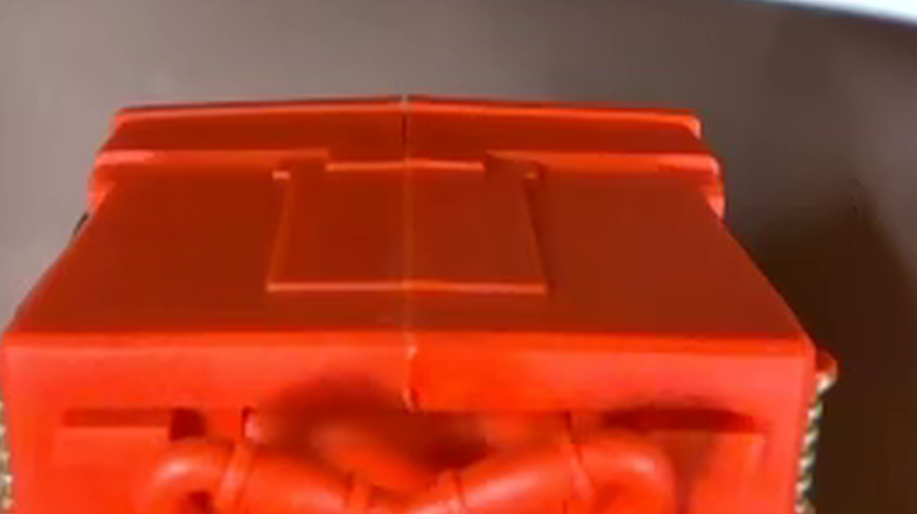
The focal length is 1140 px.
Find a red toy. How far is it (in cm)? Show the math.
Pixel: (411, 368)
Edge pixels: (5, 452), (806, 452)
Size in the image = 806 - 5 = 801 px
Real size: about 4.6 cm
Depth = focal length * real size / size in the image = 1140 * 4.6 / 801 = 6.5 cm
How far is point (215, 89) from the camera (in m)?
0.18
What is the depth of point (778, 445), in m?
0.07
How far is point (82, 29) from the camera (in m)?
0.18
